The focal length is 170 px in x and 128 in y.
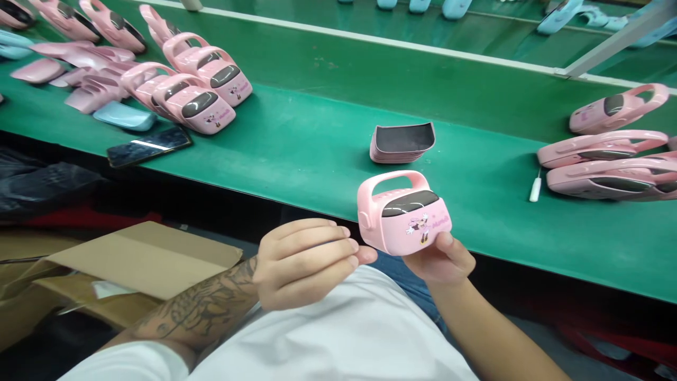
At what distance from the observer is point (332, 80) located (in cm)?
47.5

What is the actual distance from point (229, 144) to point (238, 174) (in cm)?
10.8

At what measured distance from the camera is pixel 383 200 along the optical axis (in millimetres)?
188

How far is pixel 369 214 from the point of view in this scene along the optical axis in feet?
0.58

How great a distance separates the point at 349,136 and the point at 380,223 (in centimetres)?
31.5

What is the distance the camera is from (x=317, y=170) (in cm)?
36.4

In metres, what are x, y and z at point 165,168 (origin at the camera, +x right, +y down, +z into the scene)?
(-0.381, -0.067, 0.366)

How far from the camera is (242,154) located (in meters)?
0.38

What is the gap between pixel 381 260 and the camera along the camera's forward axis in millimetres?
422

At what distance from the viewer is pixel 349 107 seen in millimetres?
435

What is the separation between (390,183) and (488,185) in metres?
0.23

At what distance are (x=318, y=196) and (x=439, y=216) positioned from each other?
0.725ft

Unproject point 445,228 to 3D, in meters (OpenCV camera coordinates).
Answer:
(0.125, 0.058, 0.193)

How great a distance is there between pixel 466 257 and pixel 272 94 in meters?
0.61

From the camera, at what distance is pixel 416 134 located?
12.27 inches

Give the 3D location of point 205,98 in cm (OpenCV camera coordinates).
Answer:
(-27.0, -24.8, 33.7)

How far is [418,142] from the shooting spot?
0.31m

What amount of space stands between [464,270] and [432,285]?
0.06m
